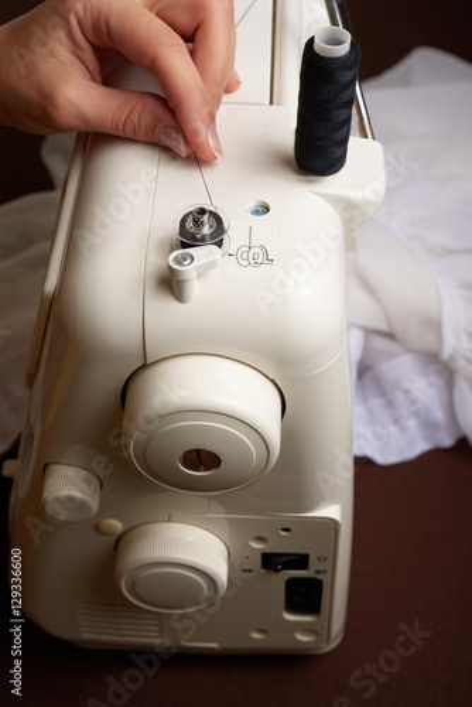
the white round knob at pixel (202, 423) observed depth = 0.48m
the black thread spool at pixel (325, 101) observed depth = 0.48m
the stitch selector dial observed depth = 0.56m
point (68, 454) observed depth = 0.53m
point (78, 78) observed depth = 0.53m
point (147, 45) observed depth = 0.52m
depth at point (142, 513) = 0.56m
